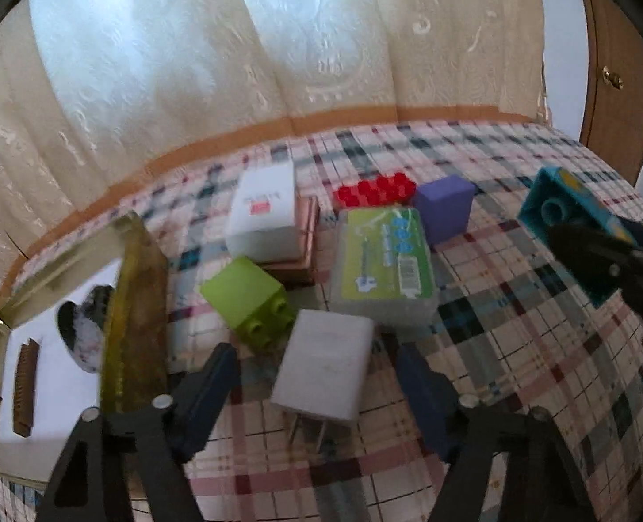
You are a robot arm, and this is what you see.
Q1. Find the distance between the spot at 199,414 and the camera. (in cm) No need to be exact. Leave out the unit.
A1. 7

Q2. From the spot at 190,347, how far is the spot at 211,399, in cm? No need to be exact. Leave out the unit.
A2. 8

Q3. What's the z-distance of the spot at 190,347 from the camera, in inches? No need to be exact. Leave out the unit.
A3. 6

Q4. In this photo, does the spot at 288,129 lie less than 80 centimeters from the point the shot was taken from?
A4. Yes.

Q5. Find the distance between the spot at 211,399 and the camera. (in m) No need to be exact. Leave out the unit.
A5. 0.08

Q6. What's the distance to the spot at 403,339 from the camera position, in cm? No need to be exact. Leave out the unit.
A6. 13

